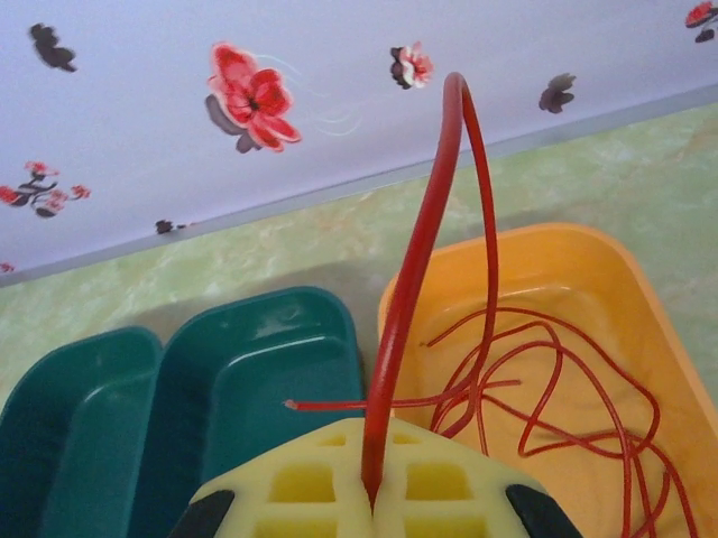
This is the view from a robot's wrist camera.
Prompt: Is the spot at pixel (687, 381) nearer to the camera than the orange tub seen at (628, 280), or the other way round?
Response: The spot at pixel (687, 381)

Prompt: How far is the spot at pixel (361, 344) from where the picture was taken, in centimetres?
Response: Roughly 36.6 centimetres

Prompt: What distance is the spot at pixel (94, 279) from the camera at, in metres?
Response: Roughly 0.547 metres

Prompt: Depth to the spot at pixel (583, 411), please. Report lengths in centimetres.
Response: Roughly 28.1 centimetres

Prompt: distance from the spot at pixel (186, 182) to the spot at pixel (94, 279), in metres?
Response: Roughly 0.179 metres

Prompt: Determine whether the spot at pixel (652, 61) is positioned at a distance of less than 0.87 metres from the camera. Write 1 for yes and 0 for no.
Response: 1

